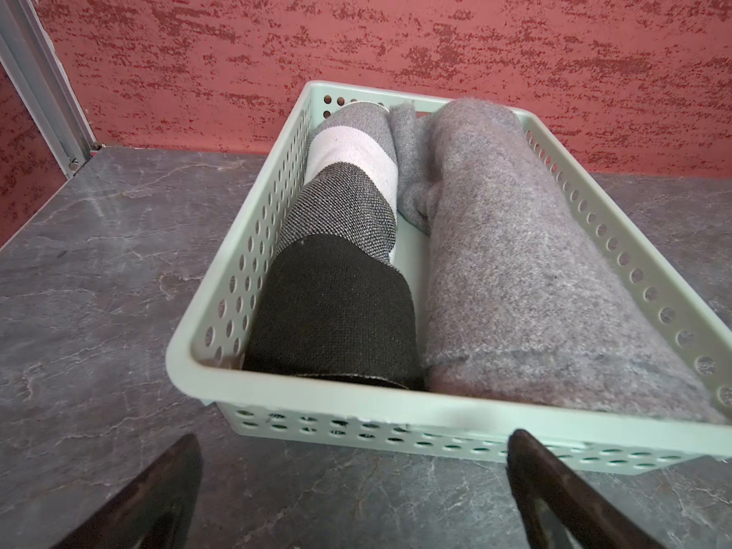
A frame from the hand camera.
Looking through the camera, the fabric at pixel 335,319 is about 151 millimeters away.
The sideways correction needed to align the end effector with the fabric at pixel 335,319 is 10 millimeters left.
